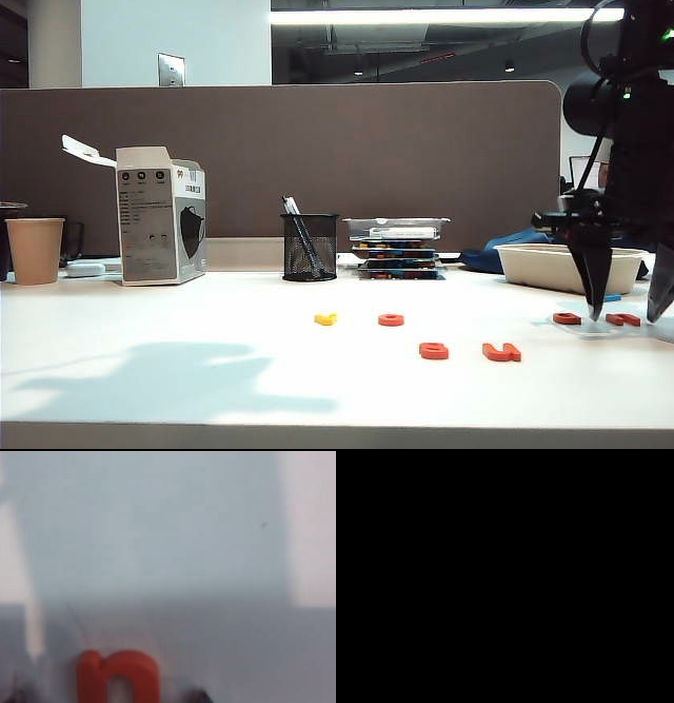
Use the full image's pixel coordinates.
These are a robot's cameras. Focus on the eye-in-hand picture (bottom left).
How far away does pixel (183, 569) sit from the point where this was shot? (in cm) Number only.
9.4
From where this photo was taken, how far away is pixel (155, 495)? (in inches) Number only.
3.5
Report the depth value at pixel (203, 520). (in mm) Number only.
91
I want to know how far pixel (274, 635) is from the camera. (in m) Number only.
0.099
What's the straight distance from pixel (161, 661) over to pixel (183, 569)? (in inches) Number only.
1.0
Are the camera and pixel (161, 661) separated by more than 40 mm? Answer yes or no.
yes
